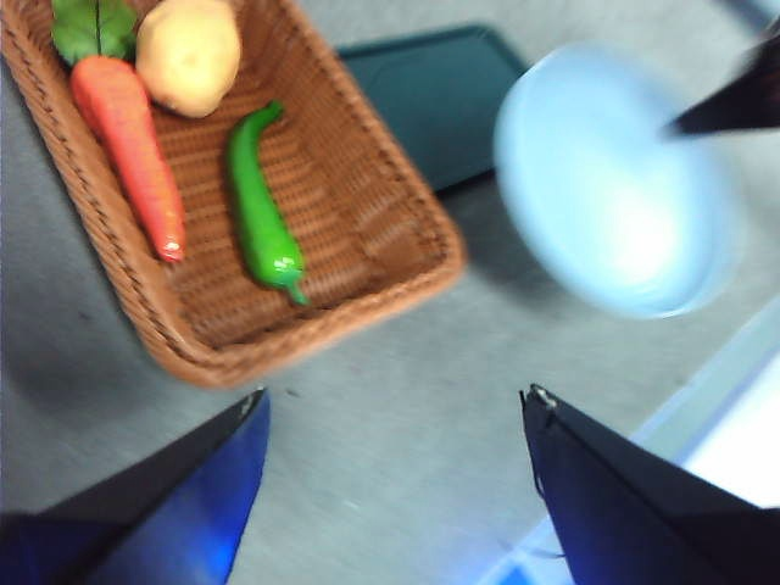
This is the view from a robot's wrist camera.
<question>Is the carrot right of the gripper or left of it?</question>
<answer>left</answer>
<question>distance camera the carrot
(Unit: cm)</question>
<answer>32.9 cm</answer>
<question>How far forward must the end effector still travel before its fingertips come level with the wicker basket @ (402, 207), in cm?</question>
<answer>25.9 cm</answer>
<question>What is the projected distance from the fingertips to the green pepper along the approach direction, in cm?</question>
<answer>23.2 cm</answer>
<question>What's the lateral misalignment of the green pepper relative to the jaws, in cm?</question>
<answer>left 8.5 cm</answer>
